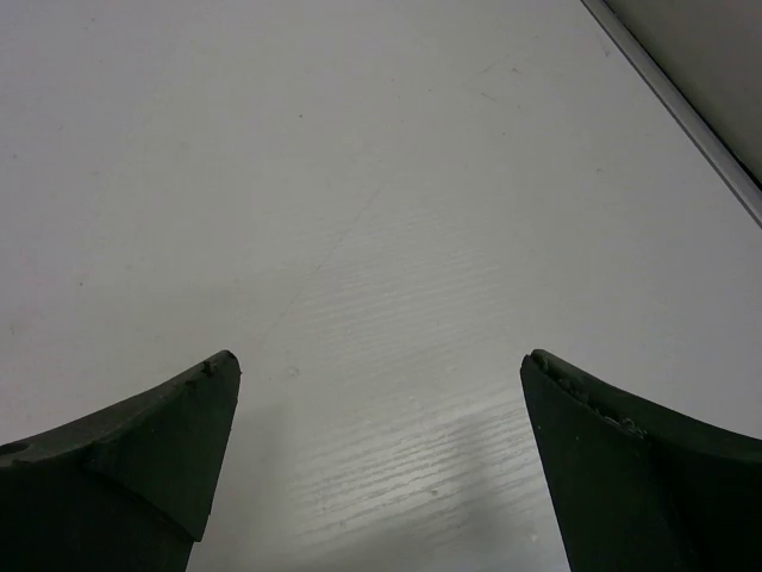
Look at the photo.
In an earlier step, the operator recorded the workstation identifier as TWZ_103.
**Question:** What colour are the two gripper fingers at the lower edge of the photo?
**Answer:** The two gripper fingers are black.

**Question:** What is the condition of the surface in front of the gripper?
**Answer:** The surface is pale and flat, with a few small specks, scuffs and a faint scratch.

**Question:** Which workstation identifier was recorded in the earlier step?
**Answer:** The recorded workstation identifier was TWZ_103.

**Question:** Estimate how far from the lens the metal rail near (679, 101) is.
**Answer:** 11.3 inches

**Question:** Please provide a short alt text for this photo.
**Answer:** A gripper's two open fingers are seen above an empty, lightly scuffed pale surface with a strip along its upper-right edge.

